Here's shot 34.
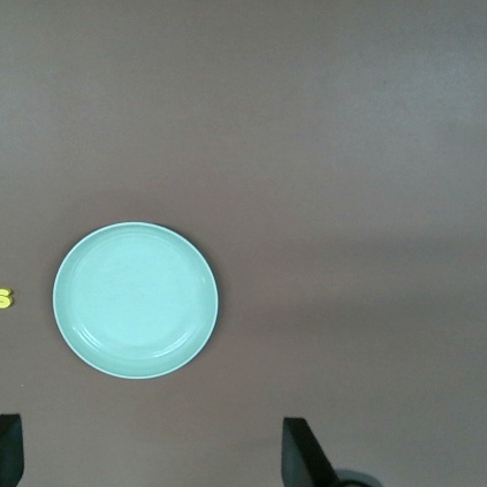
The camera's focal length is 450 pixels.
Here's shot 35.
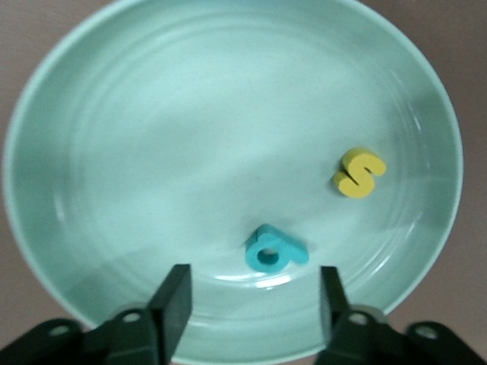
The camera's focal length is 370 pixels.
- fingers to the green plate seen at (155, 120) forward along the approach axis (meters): 0.011
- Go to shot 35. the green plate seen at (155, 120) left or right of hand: left
